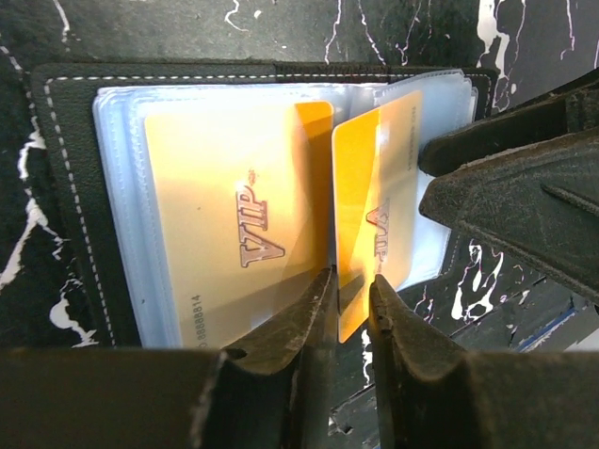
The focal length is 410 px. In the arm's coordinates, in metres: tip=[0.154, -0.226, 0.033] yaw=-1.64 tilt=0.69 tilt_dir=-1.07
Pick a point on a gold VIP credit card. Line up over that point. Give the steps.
Gold VIP credit card: pixel (230, 207)
Spot straight below the gripper: (350, 277)
Error right in the image ≈ -0.037 m
Error up in the image ≈ 0.036 m
Image right, in the arm's axes = (cos(yaw), sin(yaw)) = (cos(-1.64), sin(-1.64)) = (-0.069, -0.998)
Image up, in the arm's axes = (-sin(yaw), cos(yaw)) = (0.998, -0.069)
Move = error right × image right + error up × image up = -0.037 × (-0.069, -0.998) + 0.036 × (0.998, -0.069) = (0.038, 0.034) m
New position = tip + move = (0.154, -0.226) + (0.038, 0.034) = (0.192, -0.192) m
Distance to move = √(0.038² + 0.034²) = 0.051 m
Lined up before the move (within 0.02 m)? 0.051 ≥ 0.02, so no
